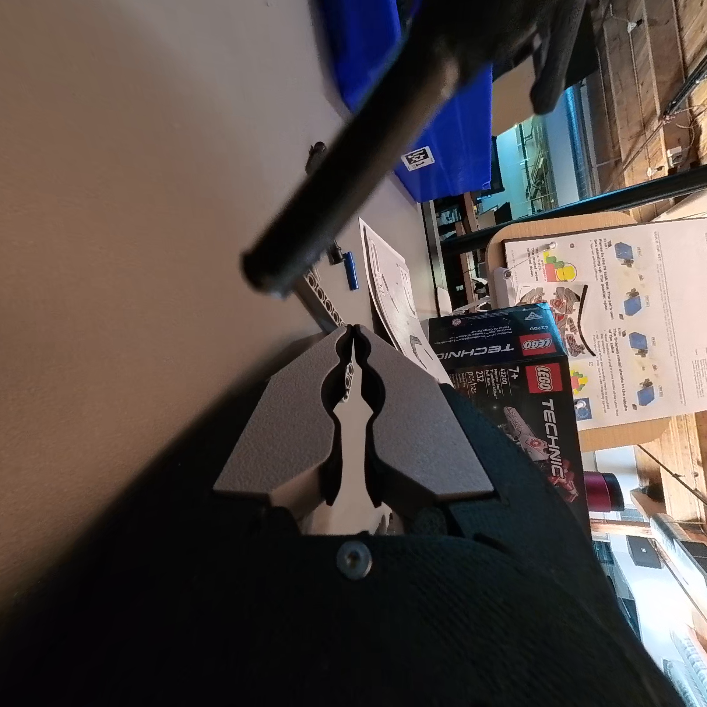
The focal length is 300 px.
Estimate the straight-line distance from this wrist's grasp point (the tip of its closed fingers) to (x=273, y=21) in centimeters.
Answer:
16.2

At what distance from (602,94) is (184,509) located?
768.2 cm

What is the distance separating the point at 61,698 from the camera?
0.038 m

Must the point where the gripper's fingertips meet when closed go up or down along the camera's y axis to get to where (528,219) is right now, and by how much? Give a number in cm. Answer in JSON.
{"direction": "up", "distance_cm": 32.2}

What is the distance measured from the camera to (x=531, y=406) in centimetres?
31.4

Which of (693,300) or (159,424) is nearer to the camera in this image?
(159,424)

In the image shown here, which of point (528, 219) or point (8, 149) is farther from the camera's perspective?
point (528, 219)

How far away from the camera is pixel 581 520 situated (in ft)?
1.042

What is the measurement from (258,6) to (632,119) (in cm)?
700.6

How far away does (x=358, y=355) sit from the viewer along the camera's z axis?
12.8 centimetres

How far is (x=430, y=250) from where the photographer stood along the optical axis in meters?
0.505

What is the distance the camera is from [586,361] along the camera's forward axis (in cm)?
42.6

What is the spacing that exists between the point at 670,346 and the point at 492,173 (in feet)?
7.637

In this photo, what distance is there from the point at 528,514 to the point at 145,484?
8.6 cm

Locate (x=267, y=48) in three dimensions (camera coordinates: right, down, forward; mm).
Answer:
(-42, -148, 144)

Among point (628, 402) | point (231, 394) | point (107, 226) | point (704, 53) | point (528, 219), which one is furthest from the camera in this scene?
point (704, 53)

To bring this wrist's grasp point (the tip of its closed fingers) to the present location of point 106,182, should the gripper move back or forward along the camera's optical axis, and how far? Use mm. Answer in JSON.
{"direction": "back", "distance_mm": 80}

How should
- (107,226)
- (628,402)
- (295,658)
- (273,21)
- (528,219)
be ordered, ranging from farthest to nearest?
(528,219) → (628,402) → (273,21) → (107,226) → (295,658)

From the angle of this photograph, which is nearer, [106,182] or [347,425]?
[106,182]

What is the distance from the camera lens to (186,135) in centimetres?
9.6

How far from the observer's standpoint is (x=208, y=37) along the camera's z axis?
0.110 meters

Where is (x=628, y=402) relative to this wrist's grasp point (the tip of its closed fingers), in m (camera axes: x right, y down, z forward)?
(0.397, 0.085, 0.275)

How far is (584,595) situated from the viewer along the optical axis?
4.9 centimetres

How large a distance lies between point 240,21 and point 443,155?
25.0cm

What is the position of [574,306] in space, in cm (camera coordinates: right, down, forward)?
(31.4, -6.7, 42.2)

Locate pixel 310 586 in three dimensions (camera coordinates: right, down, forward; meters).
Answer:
(-0.007, 0.037, 0.047)

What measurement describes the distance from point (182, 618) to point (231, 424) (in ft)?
0.137
